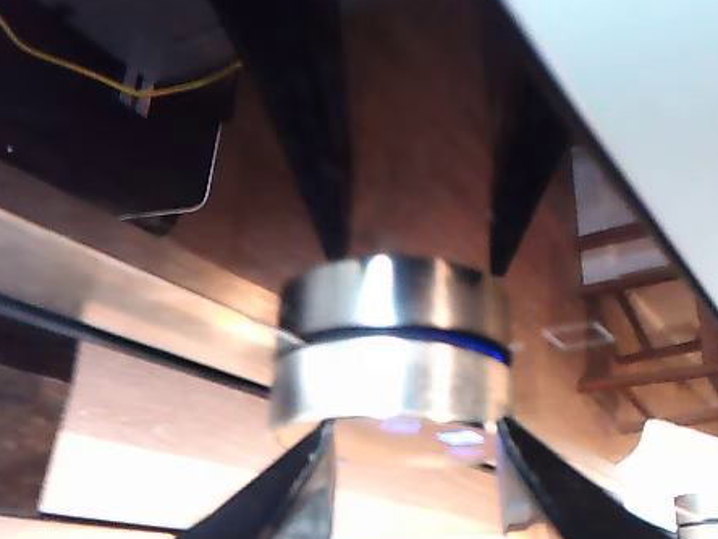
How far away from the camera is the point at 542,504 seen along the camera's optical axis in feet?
0.321

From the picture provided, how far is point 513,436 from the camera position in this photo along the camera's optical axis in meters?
0.119

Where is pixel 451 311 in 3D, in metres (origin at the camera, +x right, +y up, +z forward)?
(0.015, -0.007, 0.118)

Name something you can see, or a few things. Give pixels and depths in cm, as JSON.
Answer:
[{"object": "switch", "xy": [388, 355], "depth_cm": 11.3}]

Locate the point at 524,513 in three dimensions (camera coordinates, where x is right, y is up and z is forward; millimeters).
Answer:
(25, -36, 107)

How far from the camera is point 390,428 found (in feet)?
0.372

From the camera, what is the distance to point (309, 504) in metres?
0.108

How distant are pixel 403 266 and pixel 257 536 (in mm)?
48

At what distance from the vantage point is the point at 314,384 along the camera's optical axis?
116mm

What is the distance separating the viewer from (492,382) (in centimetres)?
11.9

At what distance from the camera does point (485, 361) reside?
0.120 metres

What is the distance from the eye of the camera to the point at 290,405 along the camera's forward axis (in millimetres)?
119
